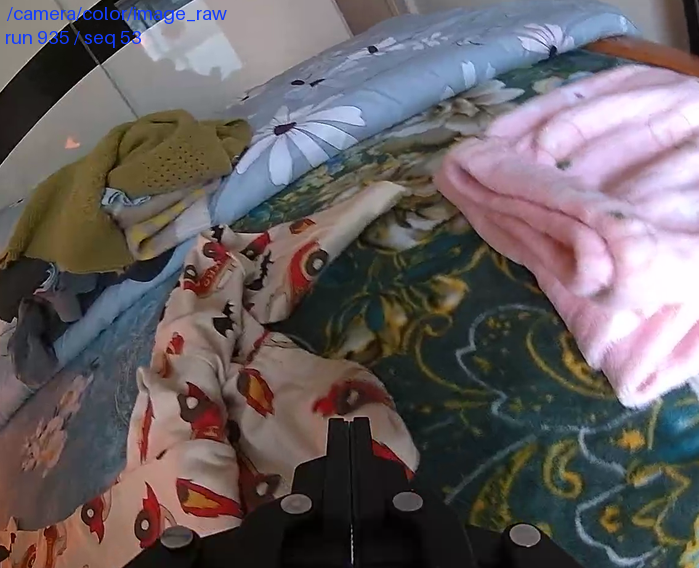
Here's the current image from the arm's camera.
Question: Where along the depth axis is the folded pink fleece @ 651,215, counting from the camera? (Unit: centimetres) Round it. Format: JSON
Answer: {"value_cm": 13}

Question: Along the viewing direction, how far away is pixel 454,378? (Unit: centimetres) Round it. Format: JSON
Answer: {"value_cm": 20}

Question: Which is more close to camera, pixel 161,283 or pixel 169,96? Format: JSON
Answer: {"value": "pixel 161,283"}

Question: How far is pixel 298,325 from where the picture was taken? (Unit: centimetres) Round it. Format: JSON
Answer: {"value_cm": 29}

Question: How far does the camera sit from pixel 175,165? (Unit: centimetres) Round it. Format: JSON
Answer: {"value_cm": 43}

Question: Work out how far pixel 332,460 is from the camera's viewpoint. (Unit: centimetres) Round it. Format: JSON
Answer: {"value_cm": 9}

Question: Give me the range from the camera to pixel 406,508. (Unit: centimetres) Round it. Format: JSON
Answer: {"value_cm": 7}

